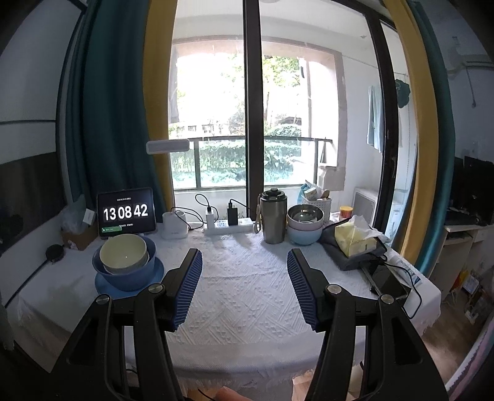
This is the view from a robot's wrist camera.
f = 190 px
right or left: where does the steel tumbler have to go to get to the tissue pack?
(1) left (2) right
(2)
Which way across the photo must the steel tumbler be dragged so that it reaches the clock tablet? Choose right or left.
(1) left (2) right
(1)
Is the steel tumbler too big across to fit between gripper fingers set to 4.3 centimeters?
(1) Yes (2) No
(1)
